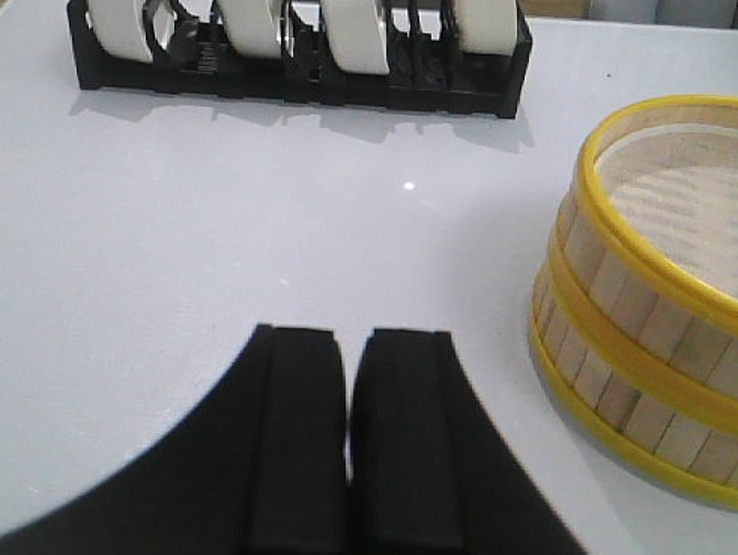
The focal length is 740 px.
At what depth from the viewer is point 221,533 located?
0.230 feet

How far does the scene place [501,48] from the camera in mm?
653

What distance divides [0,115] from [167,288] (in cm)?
26.2

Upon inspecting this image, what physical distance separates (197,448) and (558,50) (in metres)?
0.788

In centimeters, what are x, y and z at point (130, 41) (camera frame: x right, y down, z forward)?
(-20.8, -20.5, 62.5)

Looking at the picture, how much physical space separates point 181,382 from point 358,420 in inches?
13.90

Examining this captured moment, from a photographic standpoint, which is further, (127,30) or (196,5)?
(196,5)

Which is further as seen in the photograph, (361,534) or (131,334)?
(131,334)

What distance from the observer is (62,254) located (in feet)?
1.643

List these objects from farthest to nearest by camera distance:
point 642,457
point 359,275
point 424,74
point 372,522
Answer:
point 424,74 > point 359,275 > point 642,457 > point 372,522

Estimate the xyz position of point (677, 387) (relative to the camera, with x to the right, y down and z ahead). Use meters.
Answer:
(0.150, 0.053, 0.373)

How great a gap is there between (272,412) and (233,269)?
420mm

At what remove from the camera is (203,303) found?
48.1 centimetres

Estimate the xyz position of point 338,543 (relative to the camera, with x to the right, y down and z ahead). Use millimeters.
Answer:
(-3, 26, 75)

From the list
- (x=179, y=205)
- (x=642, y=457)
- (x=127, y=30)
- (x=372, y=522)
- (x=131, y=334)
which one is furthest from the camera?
(x=127, y=30)

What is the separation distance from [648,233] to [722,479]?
132 mm

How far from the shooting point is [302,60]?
0.672 m

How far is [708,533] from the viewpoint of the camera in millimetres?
397

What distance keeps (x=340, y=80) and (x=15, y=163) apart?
11.06 inches

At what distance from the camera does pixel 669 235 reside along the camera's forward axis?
424 millimetres

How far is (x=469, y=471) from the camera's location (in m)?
0.086

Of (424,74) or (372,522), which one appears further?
(424,74)

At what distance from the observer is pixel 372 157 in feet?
2.025
